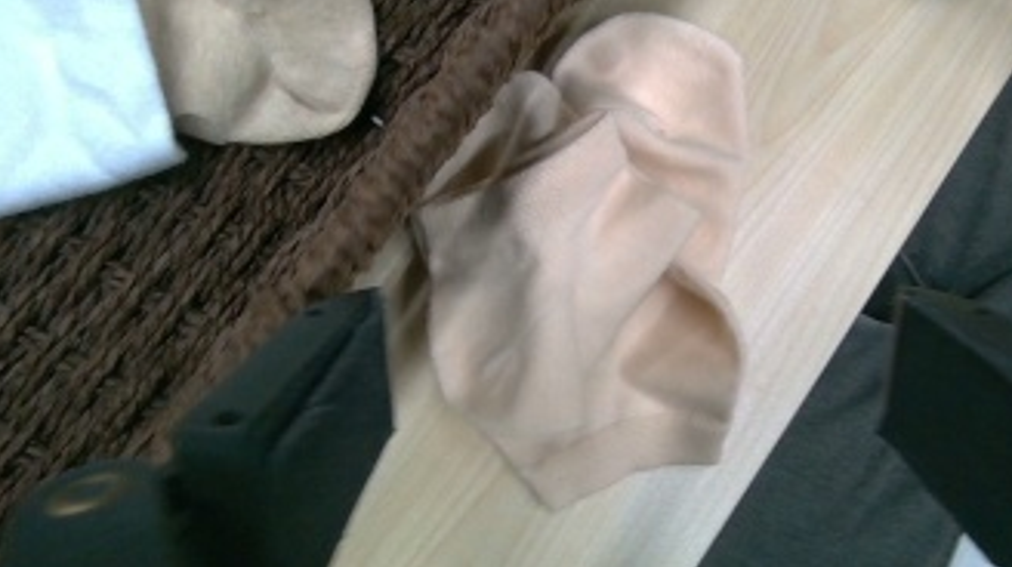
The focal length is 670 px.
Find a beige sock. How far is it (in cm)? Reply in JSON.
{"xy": [575, 214], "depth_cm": 18.9}
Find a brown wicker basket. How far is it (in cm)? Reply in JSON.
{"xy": [100, 300], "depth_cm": 18.5}
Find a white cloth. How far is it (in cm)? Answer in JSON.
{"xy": [44, 118], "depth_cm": 16.9}
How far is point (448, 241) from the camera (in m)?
0.197
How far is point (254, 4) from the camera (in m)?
0.185
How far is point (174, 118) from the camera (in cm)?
18.0
